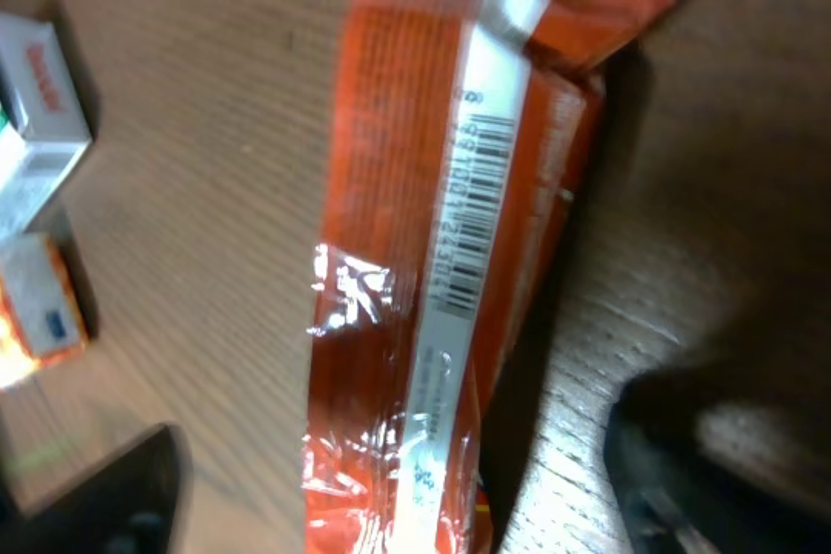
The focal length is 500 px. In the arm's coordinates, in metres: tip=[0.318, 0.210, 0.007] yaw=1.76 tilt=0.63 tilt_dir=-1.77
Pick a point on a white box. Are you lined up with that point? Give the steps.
White box: at (13, 139)
Spot straight below the gripper: (395, 450)
Error right in the picture ≈ -0.153 m
Error up in the picture ≈ 0.064 m
Picture right, in the arm's axes = (cos(yaw), sin(yaw)) = (cos(1.76), sin(1.76)) = (-0.188, 0.982)
Picture up, in the arm's axes = (-sin(yaw), cos(yaw)) = (-0.982, -0.188)
Move = error right · picture right + error up · picture up = -0.153 · (-0.188, 0.982) + 0.064 · (-0.982, -0.188) = (-0.034, -0.162) m
Goal = tip + move = (0.318, 0.210) + (-0.034, -0.162) = (0.284, 0.048) m
Distance to move = √((-0.034)² + (-0.162)²) = 0.166 m
Lined up (within 0.02 m)? 0.166 ≥ 0.02, so no
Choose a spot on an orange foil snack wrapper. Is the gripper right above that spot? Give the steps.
Orange foil snack wrapper: at (10, 300)
Spot straight below the gripper: (395, 450)
Error right in the picture ≈ -0.181 m
Error up in the picture ≈ 0.003 m
Picture right, in the arm's axes = (cos(yaw), sin(yaw)) = (cos(1.76), sin(1.76)) = (-0.188, 0.982)
Picture up, in the arm's axes = (-sin(yaw), cos(yaw)) = (-0.982, -0.188)
Move = error right · picture right + error up · picture up = -0.181 · (-0.188, 0.982) + 0.003 · (-0.982, -0.188) = (0.031, -0.178) m
Goal = tip + move = (0.318, 0.210) + (0.031, -0.178) = (0.349, 0.032) m
Distance to move = √(0.031² + (-0.178)²) = 0.181 m
Lined up (within 0.02 m)? 0.181 ≥ 0.02, so no
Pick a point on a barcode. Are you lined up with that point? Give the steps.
Barcode: at (485, 133)
Spot straight below the gripper: (395, 450)
Error right in the picture ≈ 0.016 m
Error up in the picture ≈ 0.060 m
Picture right, in the arm's axes = (cos(yaw), sin(yaw)) = (cos(1.76), sin(1.76)) = (-0.188, 0.982)
Picture up, in the arm's axes = (-sin(yaw), cos(yaw)) = (-0.982, -0.188)
Move = error right · picture right + error up · picture up = 0.016 · (-0.188, 0.982) + 0.060 · (-0.982, -0.188) = (-0.062, 0.004) m
Goal = tip + move = (0.318, 0.210) + (-0.062, 0.004) = (0.256, 0.214) m
Distance to move = √((-0.062)² + 0.004²) = 0.062 m
Lined up (within 0.02 m)? 0.062 ≥ 0.02, so no
